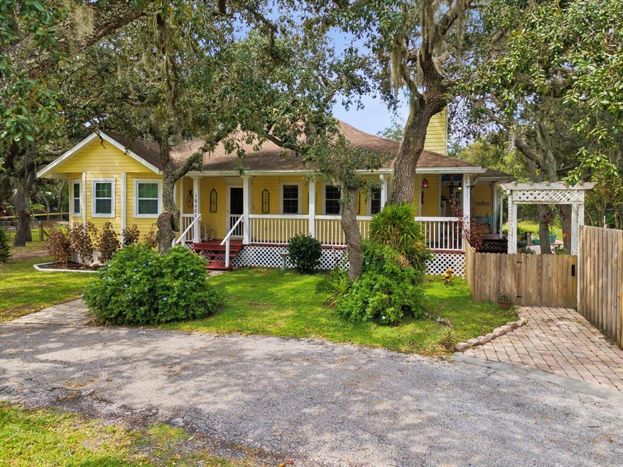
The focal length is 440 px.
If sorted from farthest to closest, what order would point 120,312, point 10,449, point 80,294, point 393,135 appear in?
point 393,135, point 80,294, point 120,312, point 10,449

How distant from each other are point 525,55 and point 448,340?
4.96m

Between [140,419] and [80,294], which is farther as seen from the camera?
[80,294]

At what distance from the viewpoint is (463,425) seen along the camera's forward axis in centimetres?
388

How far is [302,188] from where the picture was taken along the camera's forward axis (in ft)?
51.6

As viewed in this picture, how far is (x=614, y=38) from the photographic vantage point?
6.91 m

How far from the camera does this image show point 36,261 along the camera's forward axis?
652 inches

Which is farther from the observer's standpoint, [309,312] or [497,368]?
[309,312]

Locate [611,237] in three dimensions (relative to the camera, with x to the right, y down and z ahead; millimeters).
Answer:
(4392, 58, 6477)

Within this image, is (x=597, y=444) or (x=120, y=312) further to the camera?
(x=120, y=312)

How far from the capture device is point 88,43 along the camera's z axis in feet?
28.1

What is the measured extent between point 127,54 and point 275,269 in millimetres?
7331

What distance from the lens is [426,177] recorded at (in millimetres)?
15016

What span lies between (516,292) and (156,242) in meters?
11.1

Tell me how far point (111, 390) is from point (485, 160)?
28552mm

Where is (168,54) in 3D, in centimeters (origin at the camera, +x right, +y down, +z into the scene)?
(-280, -352, 870)

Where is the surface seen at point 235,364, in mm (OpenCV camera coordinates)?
(-960, 1661, 5609)

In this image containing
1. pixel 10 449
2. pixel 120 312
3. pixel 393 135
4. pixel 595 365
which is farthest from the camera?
pixel 393 135

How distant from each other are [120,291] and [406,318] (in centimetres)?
499

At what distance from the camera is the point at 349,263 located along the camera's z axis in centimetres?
842

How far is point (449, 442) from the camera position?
3.57 metres

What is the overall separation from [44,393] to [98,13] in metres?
7.44

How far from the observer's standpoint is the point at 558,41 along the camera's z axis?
23.1ft
